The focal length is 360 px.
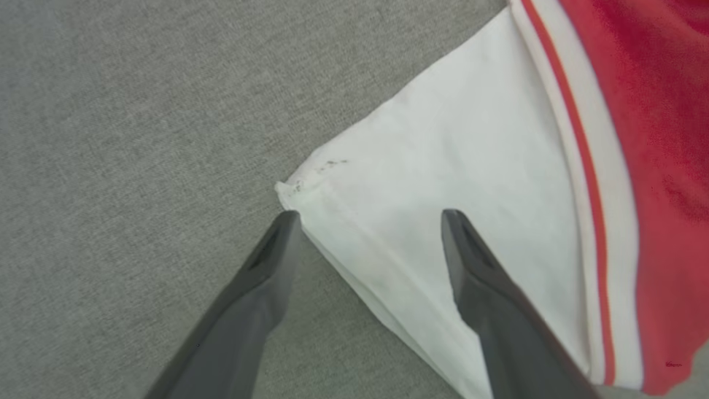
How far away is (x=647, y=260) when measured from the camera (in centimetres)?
12.4

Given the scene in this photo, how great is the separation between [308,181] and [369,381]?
85mm

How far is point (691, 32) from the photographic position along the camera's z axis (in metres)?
0.123

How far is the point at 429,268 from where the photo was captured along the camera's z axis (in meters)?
0.140

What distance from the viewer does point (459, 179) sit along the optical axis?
0.140m

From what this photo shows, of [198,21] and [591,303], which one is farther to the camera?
[198,21]

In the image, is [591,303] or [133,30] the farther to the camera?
[133,30]

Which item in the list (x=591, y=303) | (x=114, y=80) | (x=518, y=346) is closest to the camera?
(x=518, y=346)

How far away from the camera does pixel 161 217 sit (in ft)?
0.482

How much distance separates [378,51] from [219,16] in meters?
0.070

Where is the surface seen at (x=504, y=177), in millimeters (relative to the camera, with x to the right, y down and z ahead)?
(59, -9, 139)

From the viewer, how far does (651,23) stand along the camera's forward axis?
127mm

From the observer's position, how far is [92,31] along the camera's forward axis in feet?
0.500

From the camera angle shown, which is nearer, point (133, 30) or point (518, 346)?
point (518, 346)

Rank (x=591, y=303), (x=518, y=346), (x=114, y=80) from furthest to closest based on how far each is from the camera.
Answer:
1. (x=114, y=80)
2. (x=591, y=303)
3. (x=518, y=346)

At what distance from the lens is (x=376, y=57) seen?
14.6 cm

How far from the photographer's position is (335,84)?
5.76 inches

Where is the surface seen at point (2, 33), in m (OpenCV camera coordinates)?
(-0.162, -0.076, 0.155)

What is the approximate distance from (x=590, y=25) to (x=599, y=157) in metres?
0.052

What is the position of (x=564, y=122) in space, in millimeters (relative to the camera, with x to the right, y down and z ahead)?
(81, -30, 135)

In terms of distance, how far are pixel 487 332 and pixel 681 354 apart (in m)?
0.108

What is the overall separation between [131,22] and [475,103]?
0.495 feet

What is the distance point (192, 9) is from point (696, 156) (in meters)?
0.207
